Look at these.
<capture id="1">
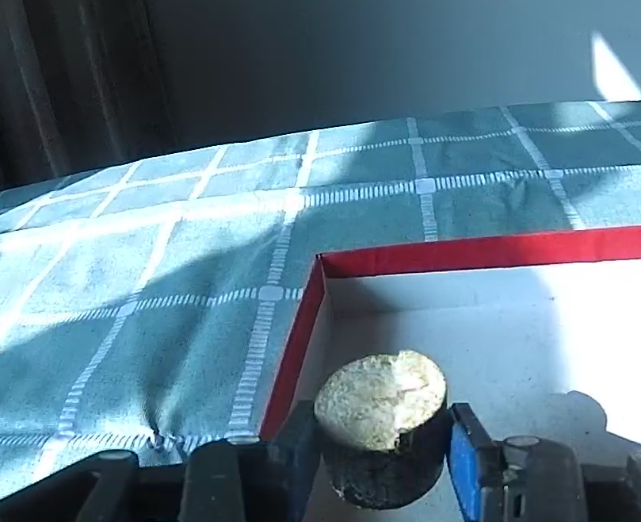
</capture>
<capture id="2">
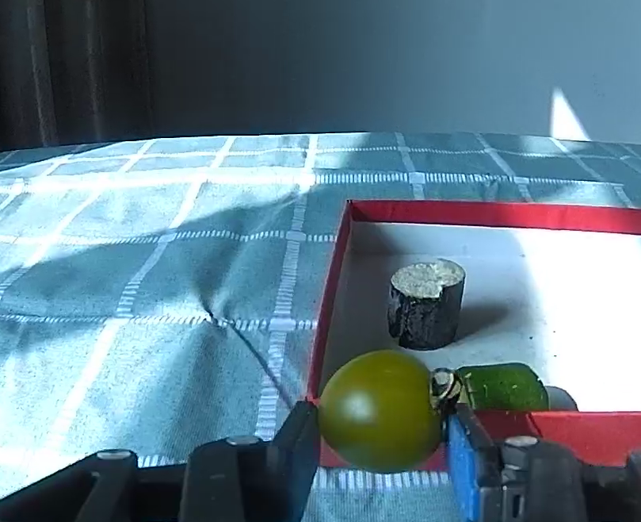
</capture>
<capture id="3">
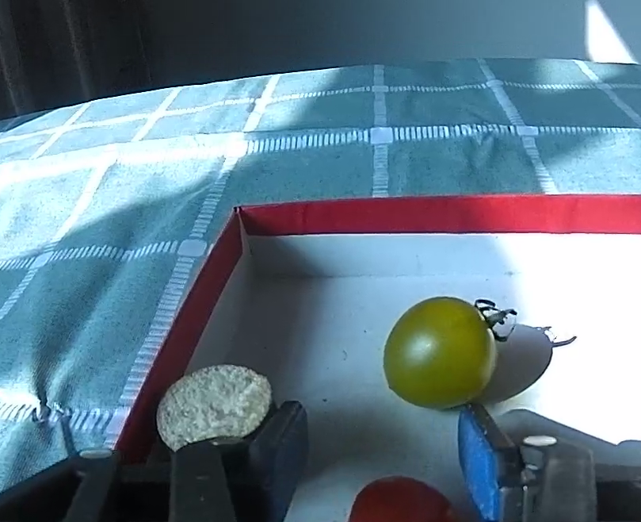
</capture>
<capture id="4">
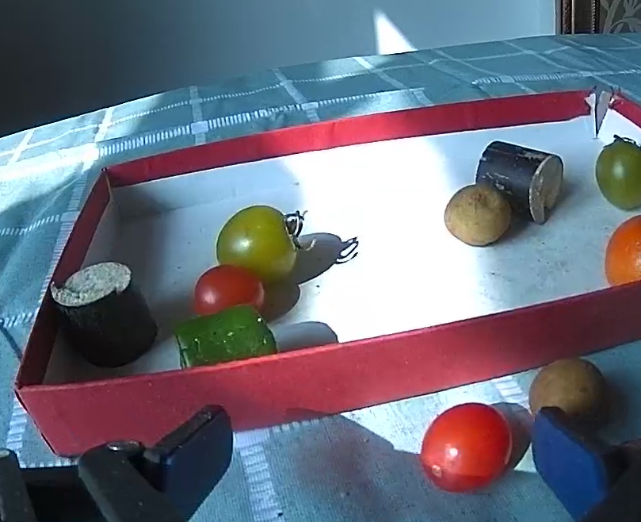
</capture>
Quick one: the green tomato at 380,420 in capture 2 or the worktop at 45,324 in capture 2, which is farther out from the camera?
worktop
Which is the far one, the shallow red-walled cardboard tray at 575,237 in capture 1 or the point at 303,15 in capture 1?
point at 303,15 in capture 1
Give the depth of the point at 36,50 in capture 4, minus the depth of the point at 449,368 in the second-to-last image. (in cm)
91.7
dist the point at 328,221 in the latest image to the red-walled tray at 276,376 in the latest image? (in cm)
13.7
